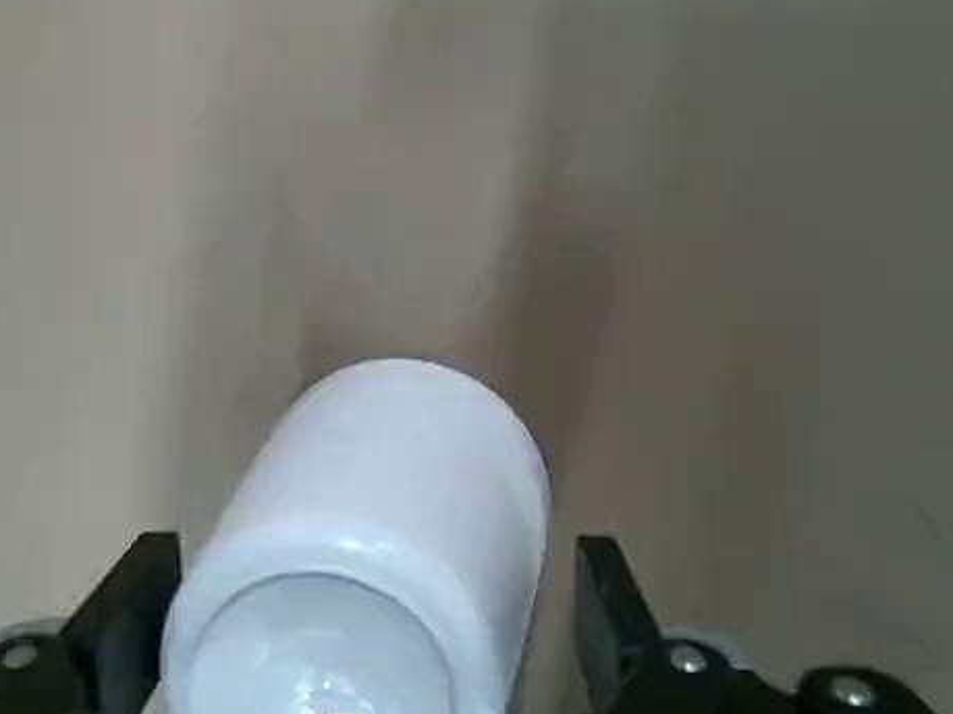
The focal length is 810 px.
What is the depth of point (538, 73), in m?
0.190
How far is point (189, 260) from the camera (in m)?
0.205
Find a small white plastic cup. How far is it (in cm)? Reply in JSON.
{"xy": [349, 617], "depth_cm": 12.1}
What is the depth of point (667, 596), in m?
0.201
